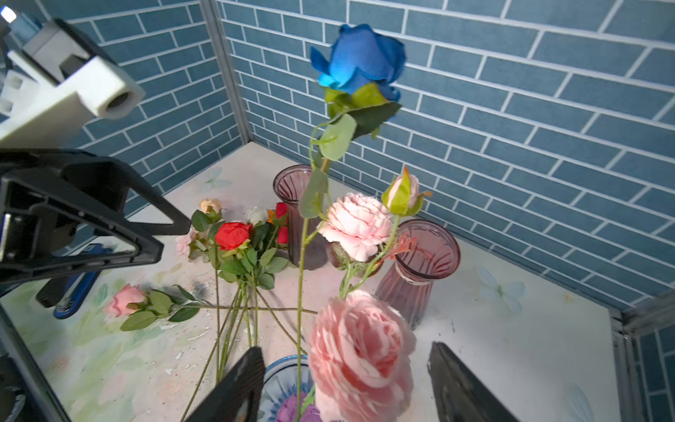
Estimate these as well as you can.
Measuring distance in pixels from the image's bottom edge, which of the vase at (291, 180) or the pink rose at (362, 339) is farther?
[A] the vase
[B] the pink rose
A
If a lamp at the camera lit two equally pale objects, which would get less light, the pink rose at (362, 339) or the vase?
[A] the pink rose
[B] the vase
B
